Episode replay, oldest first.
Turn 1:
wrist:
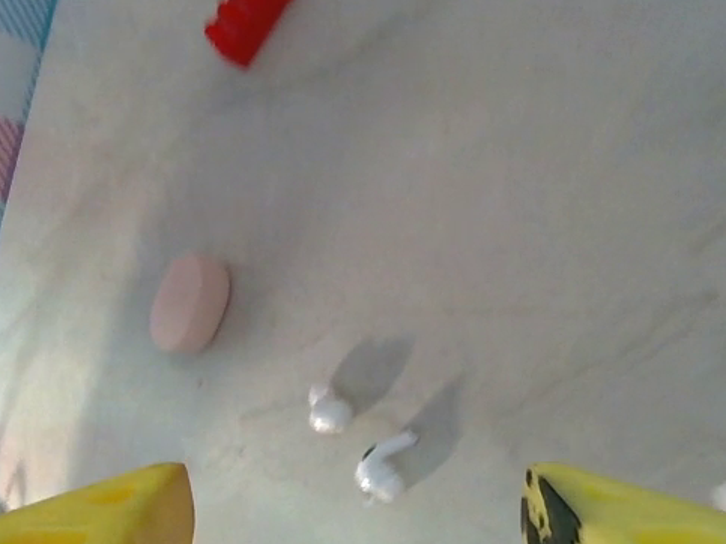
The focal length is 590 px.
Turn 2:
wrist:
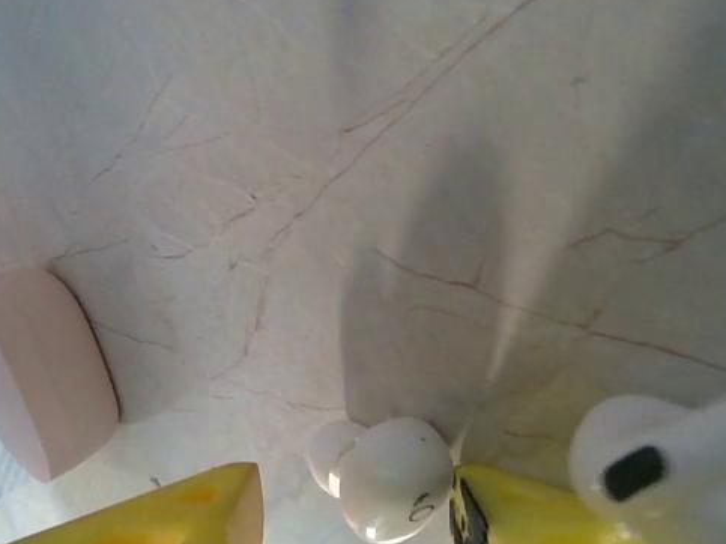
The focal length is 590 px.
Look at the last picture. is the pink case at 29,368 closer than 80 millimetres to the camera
No.
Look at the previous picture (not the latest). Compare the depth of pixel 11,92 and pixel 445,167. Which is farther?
Pixel 11,92.
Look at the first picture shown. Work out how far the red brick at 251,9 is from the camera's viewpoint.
351 millimetres.
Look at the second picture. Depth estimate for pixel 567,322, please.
70 millimetres.
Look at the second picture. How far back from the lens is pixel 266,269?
103 millimetres.
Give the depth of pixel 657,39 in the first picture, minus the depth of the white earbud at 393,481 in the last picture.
136 millimetres.
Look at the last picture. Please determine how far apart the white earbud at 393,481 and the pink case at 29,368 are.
107 millimetres.
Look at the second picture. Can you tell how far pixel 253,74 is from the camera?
87 millimetres.
